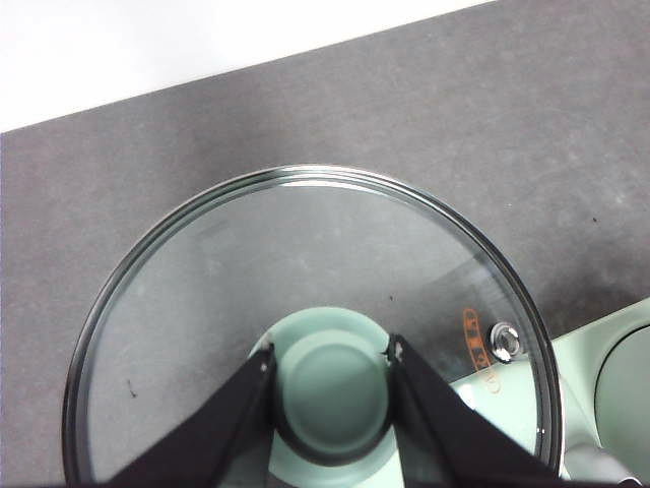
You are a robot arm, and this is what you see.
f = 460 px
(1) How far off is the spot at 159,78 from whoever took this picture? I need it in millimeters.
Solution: 477
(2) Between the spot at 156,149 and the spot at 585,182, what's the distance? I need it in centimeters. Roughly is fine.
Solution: 44
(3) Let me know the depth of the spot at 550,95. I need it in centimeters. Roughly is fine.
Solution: 52
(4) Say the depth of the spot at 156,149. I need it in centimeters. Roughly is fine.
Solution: 46
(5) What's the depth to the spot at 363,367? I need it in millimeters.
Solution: 108
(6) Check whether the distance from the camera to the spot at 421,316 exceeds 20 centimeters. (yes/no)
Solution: Yes.
